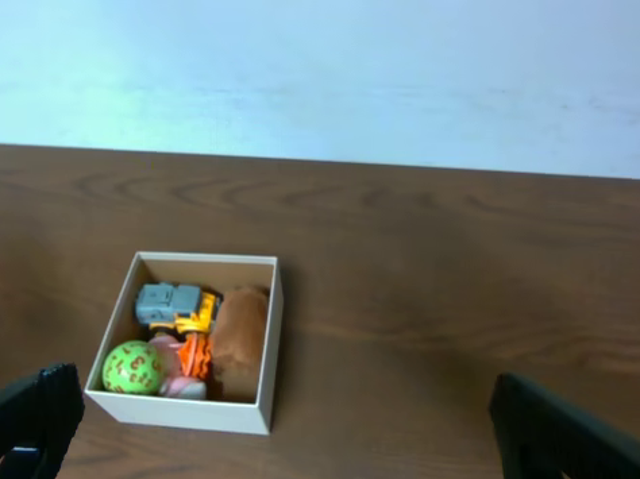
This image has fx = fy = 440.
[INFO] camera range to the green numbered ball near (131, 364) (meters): 0.47
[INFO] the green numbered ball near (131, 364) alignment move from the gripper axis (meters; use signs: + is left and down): [0.16, 0.24]
